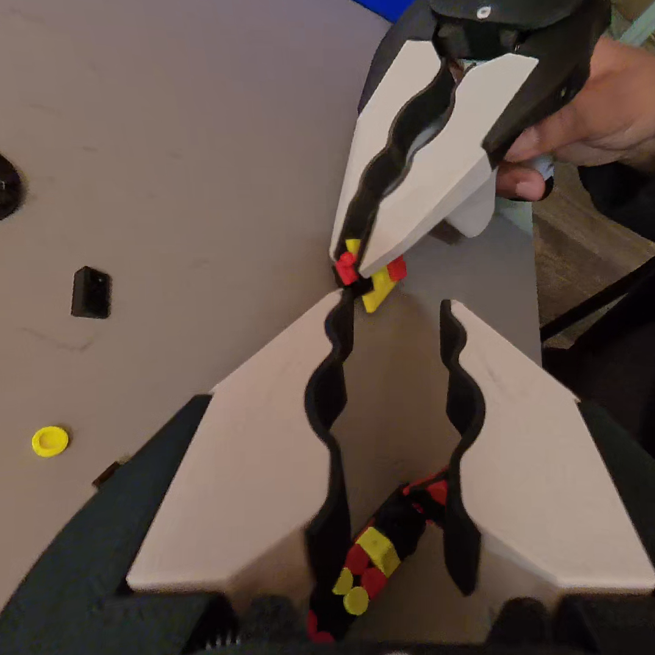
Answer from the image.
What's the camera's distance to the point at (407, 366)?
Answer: 0.21 m from the camera.
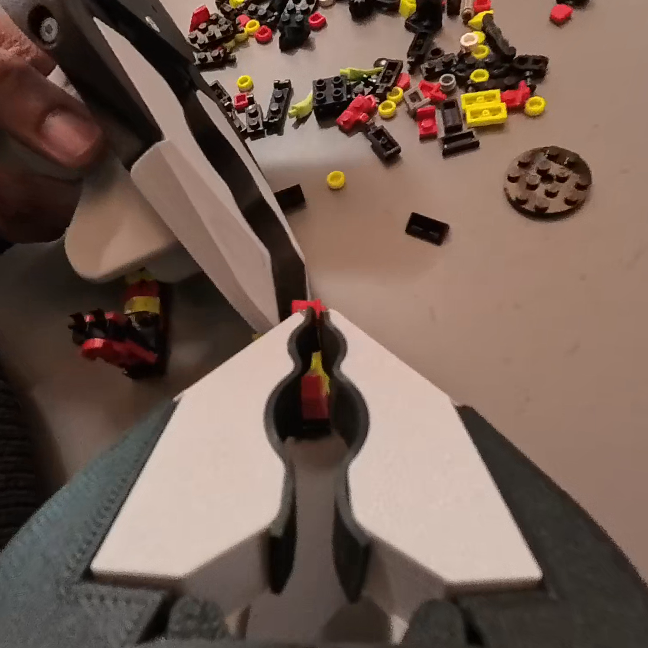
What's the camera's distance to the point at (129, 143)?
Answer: 0.13 m from the camera.
